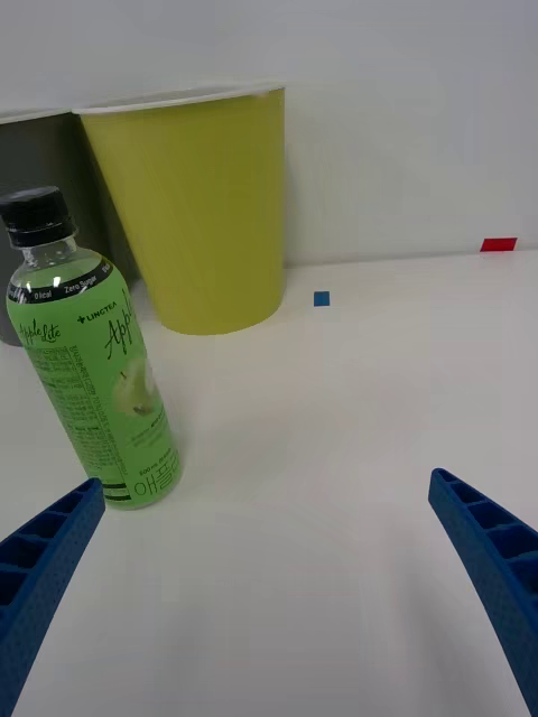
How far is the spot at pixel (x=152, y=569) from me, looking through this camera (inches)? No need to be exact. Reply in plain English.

The distance between the lens and the spot at pixel (x=152, y=569) is 10 in.

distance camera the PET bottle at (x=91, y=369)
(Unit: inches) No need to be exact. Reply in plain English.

In this image, the depth of the PET bottle at (x=91, y=369) is roughly 9 in.

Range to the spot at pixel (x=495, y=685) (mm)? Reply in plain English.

Seen from the camera, the spot at pixel (x=495, y=685) lies at a depth of 200 mm.

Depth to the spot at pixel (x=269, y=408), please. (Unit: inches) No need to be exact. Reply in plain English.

The estimated depth of the spot at pixel (x=269, y=408) from the camera is 15 in.

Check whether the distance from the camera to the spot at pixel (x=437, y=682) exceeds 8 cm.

Yes.

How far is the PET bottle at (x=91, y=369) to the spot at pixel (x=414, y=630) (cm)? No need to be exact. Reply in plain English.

A straight line from the PET bottle at (x=91, y=369) to the spot at pixel (x=414, y=630) would be 22 cm long.

